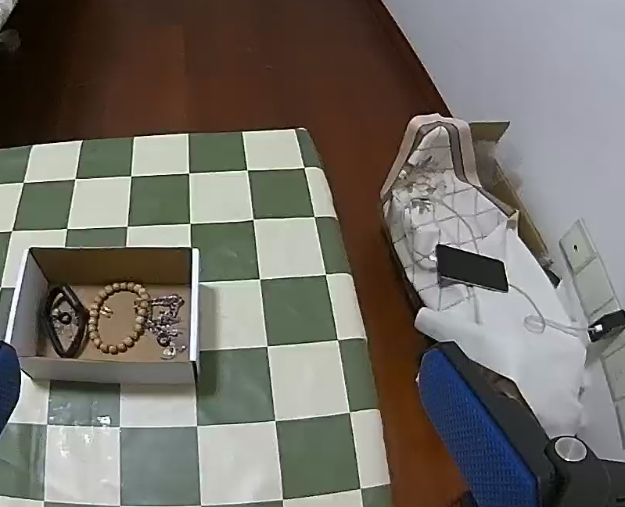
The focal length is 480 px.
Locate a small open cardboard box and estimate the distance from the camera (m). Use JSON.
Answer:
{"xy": [23, 294], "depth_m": 0.418}

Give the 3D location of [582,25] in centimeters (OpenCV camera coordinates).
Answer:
(55.0, -41.4, 75.7)

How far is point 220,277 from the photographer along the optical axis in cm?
53.6

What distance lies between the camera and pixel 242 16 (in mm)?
1610

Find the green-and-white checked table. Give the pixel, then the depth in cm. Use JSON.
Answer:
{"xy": [285, 419], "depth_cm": 46.3}

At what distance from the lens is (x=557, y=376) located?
29.09 inches

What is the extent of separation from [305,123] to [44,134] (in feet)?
2.465

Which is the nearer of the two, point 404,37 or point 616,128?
point 616,128

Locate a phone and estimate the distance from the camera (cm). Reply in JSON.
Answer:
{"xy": [473, 269], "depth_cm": 89.5}

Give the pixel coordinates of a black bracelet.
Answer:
[66, 319]

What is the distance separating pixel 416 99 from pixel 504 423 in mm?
1524

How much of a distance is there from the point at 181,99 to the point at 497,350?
3.550 ft

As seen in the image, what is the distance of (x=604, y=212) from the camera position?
0.797 m

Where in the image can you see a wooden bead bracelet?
[119,319]

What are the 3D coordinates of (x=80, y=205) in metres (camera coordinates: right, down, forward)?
(-0.290, -0.057, 0.554)

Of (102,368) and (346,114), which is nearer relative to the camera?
(102,368)

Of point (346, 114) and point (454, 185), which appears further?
point (346, 114)

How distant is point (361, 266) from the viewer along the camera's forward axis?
1.112 metres

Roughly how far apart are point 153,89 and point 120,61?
0.202 meters

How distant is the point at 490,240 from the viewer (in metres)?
0.949

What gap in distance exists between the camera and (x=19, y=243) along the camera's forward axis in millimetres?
511

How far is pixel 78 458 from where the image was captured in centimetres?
40.0
